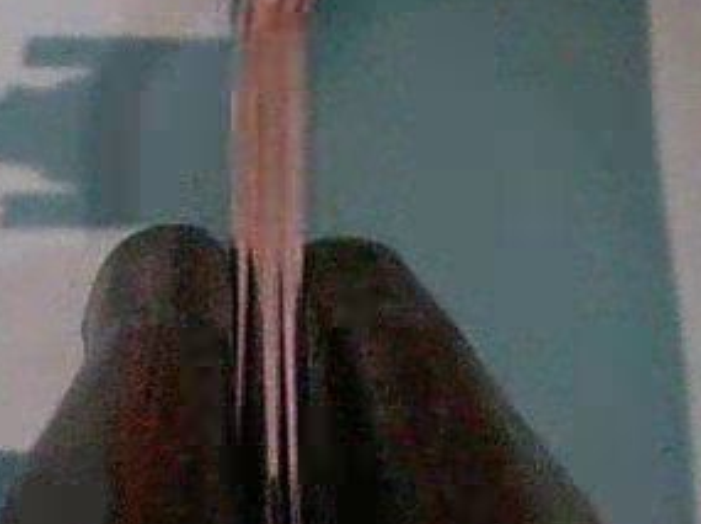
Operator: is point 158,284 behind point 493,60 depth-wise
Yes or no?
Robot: no
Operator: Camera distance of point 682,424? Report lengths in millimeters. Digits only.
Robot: 106
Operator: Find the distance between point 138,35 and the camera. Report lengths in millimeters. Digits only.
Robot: 114
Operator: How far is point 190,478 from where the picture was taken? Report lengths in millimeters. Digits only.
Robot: 64
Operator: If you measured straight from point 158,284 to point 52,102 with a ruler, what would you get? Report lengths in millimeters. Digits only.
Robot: 55
